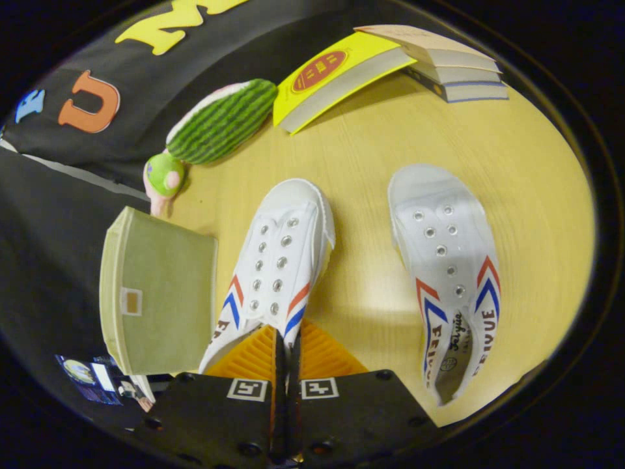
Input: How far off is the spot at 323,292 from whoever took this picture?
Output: 220 millimetres.
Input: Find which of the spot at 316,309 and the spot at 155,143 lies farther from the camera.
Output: The spot at 155,143.
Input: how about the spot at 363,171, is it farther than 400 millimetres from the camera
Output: Nope.
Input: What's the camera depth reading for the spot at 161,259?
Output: 233 millimetres.
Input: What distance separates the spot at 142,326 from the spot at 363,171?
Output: 367 millimetres.
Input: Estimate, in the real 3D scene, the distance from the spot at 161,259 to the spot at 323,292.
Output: 222 millimetres.
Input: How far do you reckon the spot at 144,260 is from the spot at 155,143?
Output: 643 millimetres.
